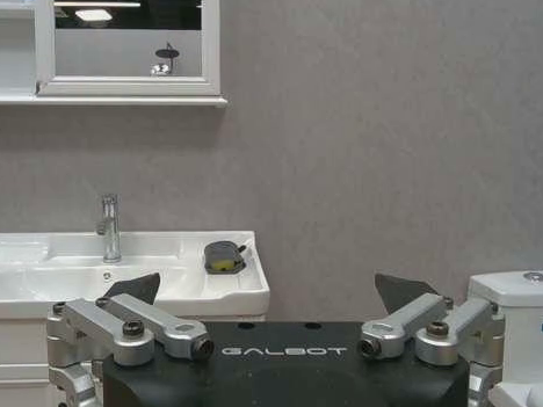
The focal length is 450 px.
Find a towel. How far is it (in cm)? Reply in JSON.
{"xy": [223, 256], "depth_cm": 117.5}
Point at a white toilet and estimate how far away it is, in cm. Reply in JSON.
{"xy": [533, 328], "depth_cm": 126.2}
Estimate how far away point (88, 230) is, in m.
1.341
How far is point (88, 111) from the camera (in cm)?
131.0
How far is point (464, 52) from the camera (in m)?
1.369
